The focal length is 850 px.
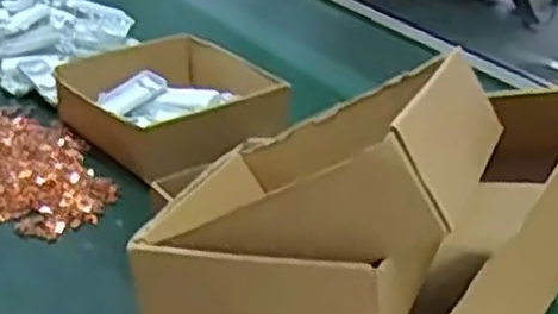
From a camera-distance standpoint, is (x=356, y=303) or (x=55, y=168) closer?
(x=356, y=303)

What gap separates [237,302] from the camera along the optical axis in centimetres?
53.7

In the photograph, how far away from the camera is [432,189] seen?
0.49 m

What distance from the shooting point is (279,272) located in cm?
53.0

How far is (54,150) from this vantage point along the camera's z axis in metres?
0.95

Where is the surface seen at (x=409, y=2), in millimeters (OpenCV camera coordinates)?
(230, -274, 1573)

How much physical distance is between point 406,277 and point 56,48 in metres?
0.75

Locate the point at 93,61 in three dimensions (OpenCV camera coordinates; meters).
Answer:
(-0.231, -0.120, 1.052)

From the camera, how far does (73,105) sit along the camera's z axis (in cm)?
99.0

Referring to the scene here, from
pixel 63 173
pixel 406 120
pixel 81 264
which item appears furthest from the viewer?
pixel 63 173

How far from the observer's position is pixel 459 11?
5.160ft

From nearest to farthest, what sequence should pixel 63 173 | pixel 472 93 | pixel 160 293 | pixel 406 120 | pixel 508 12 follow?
pixel 406 120 < pixel 160 293 < pixel 472 93 < pixel 63 173 < pixel 508 12

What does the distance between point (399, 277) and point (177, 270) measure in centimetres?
13.9

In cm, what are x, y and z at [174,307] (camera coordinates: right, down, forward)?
(-6.7, 9.6, 54.1)

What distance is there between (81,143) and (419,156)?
1.968 feet

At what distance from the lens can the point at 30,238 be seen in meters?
0.81

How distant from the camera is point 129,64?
1.08 m

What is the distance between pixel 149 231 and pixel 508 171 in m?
0.27

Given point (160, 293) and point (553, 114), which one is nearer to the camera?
point (160, 293)

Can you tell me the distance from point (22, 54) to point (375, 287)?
0.76 metres

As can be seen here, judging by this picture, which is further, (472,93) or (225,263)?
(472,93)

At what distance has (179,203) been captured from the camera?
646 millimetres

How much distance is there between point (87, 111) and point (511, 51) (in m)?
0.75
